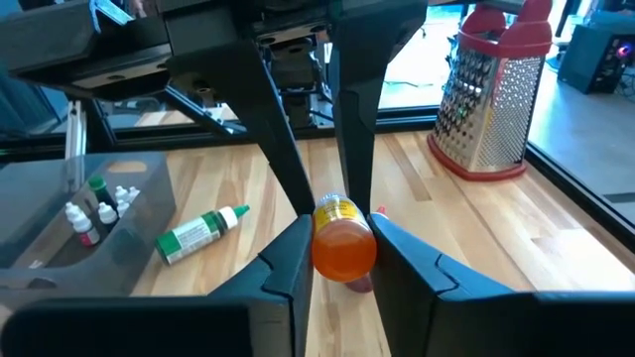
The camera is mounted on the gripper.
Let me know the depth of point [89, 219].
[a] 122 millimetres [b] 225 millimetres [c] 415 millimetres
c
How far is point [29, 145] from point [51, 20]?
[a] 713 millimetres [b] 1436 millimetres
a
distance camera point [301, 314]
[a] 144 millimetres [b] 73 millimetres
b
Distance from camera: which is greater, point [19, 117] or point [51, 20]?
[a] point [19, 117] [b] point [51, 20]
a
